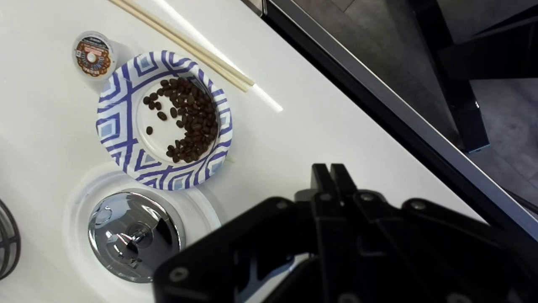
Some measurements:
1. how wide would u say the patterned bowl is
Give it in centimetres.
15.0 centimeters
